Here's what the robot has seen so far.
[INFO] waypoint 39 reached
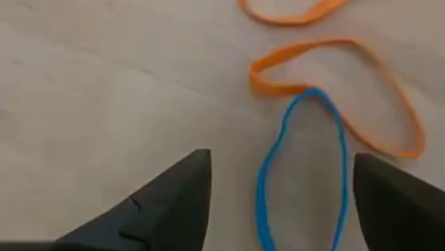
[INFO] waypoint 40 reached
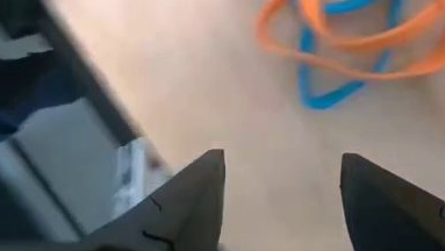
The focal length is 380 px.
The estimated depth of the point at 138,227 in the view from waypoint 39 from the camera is 6.4 centimeters.
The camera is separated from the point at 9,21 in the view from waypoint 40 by 17.8 centimeters.
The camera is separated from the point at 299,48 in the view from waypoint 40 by 12.6 centimeters.
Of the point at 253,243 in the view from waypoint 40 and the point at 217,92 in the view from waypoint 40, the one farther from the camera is the point at 253,243 in the view from waypoint 40.
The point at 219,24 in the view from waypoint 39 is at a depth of 14.8 centimeters.
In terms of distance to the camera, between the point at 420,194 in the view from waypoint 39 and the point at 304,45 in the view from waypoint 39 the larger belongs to the point at 304,45 in the view from waypoint 39.
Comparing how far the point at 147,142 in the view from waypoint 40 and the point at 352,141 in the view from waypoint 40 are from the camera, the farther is the point at 147,142 in the view from waypoint 40.
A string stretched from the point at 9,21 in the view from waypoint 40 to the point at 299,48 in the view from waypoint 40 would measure 13.7 centimeters.
